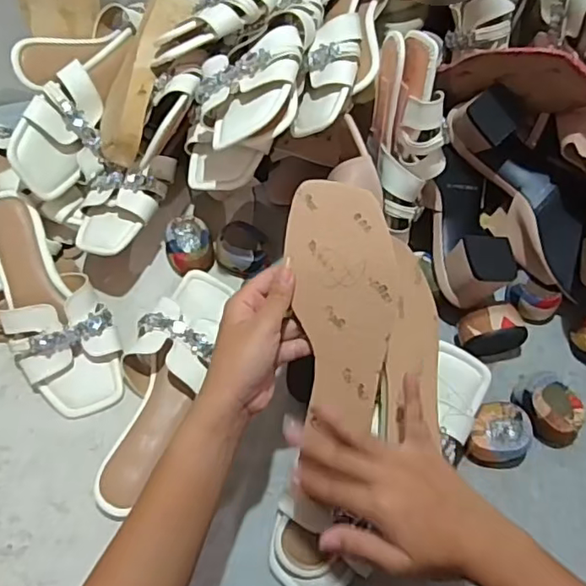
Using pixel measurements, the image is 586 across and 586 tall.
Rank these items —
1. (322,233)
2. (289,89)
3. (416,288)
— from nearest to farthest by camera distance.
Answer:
(322,233) < (289,89) < (416,288)

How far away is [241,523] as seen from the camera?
530mm

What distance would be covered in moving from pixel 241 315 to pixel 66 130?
0.314 meters

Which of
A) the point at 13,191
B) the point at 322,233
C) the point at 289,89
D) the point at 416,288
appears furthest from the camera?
the point at 13,191

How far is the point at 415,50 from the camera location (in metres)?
0.474

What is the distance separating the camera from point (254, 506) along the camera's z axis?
0.538m

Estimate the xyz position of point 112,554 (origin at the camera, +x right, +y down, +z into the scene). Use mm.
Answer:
(-110, 158, 360)

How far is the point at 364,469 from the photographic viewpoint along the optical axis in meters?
0.398

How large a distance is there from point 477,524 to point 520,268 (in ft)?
0.989

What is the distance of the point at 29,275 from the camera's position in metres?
0.589

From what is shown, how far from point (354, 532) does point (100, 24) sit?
0.572m

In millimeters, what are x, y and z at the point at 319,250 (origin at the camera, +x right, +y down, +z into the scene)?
(20, -33, 421)

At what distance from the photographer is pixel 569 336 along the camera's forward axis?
0.586m

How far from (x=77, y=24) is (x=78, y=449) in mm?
452

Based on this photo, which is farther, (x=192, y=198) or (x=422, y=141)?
(x=192, y=198)

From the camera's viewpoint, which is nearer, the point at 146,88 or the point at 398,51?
the point at 398,51

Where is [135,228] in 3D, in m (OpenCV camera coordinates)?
(-0.160, -0.066, 0.568)

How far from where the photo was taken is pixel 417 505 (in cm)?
37.9

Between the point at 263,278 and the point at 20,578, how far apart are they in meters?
0.343

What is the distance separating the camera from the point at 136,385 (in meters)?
0.572

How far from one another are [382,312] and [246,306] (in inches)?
3.89

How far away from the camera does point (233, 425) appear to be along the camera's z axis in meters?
0.388
